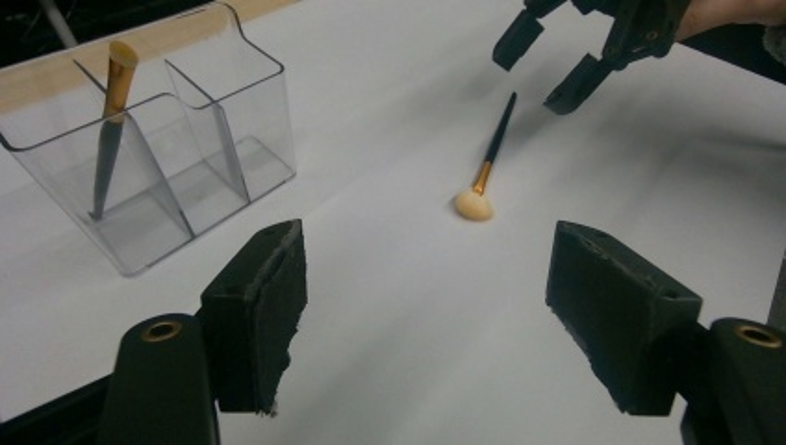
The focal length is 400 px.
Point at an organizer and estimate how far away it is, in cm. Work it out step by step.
Pixel: (206, 156)
Opposite edges: (44, 188), (264, 53)
Apparent span = √((264 - 44)² + (188 - 53)²) = 258 px
Real span ≈ 12.9 cm
Distance = focal length × real span / apparent span = 400 × 12.9 / 258 = 20.0 cm
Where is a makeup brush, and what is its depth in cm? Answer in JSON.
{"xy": [123, 60], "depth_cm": 15.1}
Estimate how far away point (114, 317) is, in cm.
22.0
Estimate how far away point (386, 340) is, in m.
0.228
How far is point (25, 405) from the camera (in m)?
0.192
